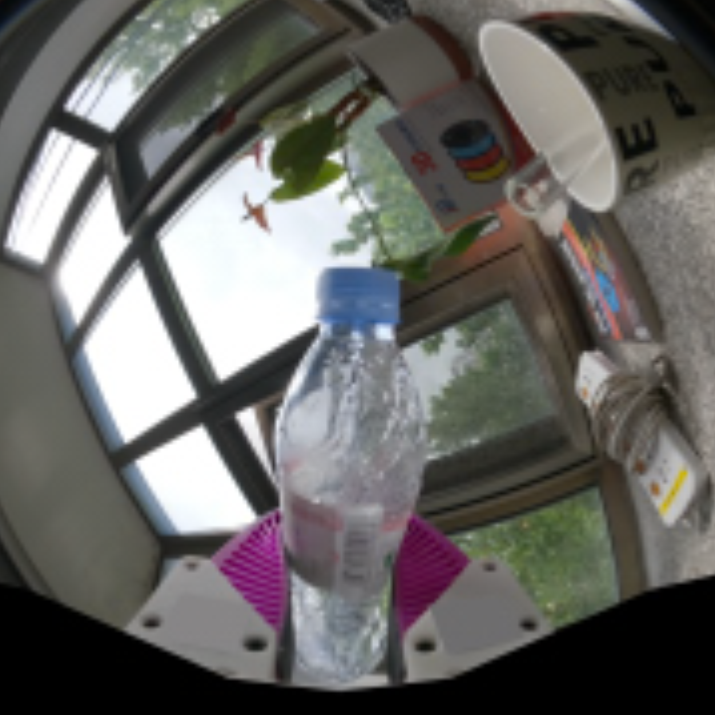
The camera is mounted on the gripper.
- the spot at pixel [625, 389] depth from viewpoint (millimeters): 349
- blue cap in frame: Yep.
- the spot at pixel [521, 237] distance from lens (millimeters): 650
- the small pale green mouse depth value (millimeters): Not in frame.
